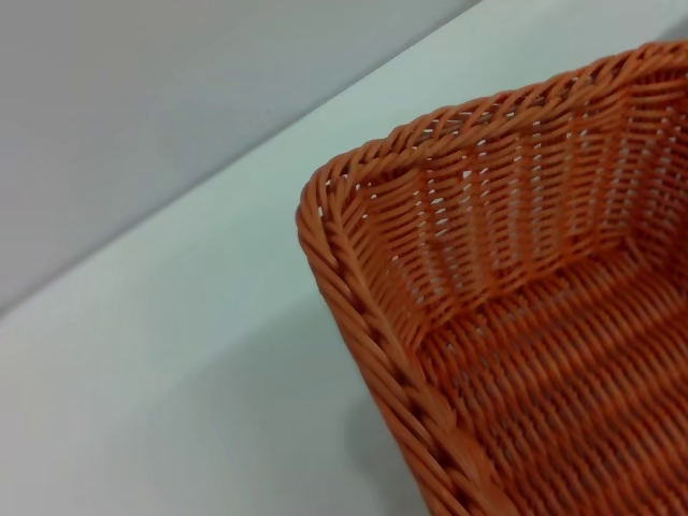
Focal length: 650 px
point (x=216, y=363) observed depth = 37 cm
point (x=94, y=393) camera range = 38 cm
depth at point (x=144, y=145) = 40 cm
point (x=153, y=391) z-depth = 37 cm
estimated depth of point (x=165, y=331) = 39 cm
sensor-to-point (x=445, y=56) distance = 45 cm
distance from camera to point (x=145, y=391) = 37 cm
